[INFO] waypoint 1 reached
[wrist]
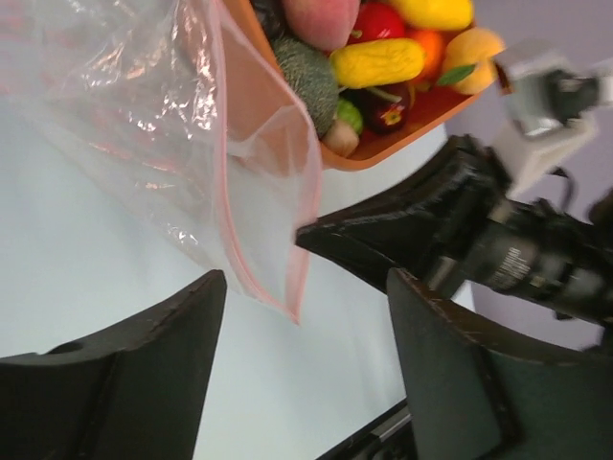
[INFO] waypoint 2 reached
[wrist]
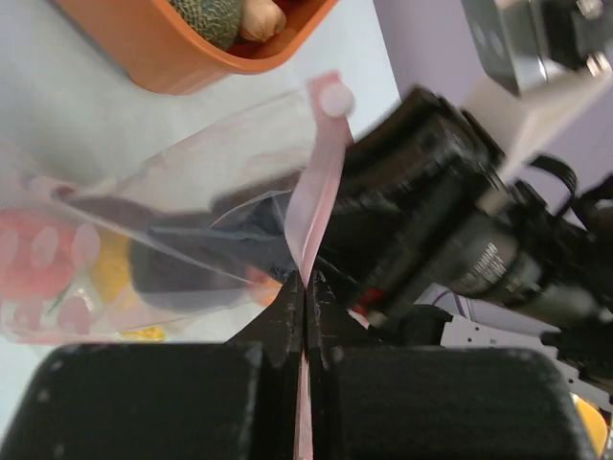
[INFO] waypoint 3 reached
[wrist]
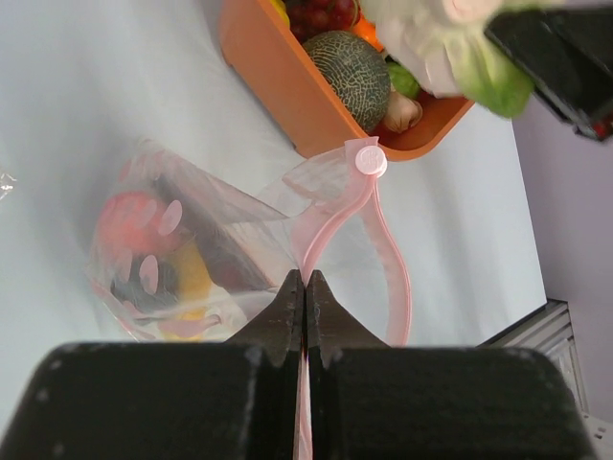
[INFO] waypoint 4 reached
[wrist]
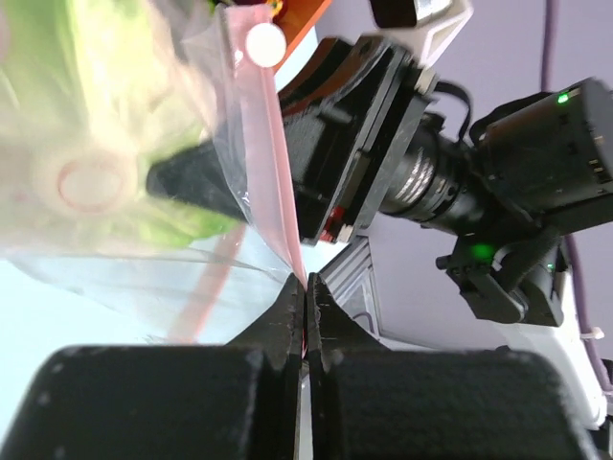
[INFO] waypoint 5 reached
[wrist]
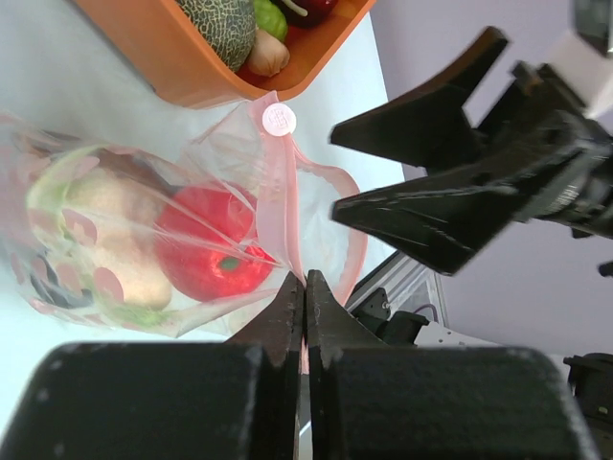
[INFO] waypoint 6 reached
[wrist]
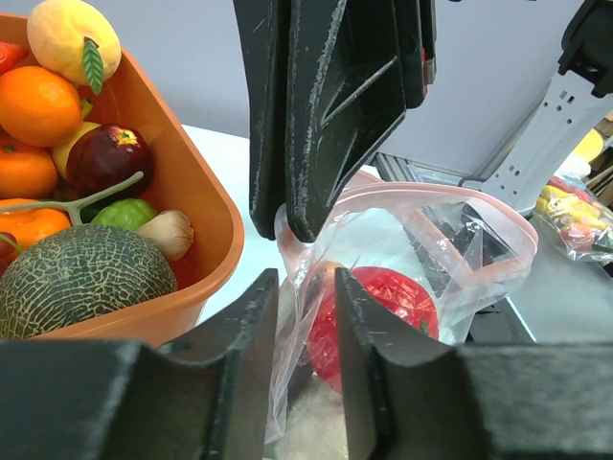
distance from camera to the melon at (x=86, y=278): 0.242 m
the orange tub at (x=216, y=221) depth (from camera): 0.309 m
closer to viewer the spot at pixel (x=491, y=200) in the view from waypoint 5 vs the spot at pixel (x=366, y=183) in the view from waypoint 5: The spot at pixel (x=491, y=200) in the view from waypoint 5
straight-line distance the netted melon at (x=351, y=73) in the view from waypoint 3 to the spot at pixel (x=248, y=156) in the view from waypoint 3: 0.164 m
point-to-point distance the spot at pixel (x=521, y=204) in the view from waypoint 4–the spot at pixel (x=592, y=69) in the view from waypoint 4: 0.453 m
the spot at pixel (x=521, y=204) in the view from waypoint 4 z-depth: 0.212 m
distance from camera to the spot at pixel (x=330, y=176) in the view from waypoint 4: 0.178 m
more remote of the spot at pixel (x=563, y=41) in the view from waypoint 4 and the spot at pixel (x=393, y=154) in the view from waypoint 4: The spot at pixel (x=563, y=41) in the view from waypoint 4
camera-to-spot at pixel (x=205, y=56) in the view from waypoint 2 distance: 0.274 m
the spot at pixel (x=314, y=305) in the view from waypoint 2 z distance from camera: 0.104 m
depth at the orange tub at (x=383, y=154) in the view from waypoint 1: 0.386 m
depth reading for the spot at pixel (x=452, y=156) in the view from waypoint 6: 0.866 m
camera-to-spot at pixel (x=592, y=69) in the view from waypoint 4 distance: 0.508 m
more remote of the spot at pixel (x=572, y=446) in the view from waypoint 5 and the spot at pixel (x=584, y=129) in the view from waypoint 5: The spot at pixel (x=584, y=129) in the view from waypoint 5
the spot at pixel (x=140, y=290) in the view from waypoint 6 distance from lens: 0.261 m
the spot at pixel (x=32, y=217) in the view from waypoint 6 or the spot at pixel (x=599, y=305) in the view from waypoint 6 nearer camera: The spot at pixel (x=32, y=217) in the view from waypoint 6
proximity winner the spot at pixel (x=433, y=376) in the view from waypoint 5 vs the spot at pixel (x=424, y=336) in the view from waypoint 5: The spot at pixel (x=433, y=376) in the view from waypoint 5
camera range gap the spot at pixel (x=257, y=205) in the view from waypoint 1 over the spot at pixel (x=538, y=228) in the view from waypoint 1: 0.275 m
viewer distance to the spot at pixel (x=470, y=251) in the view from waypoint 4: 0.244 m
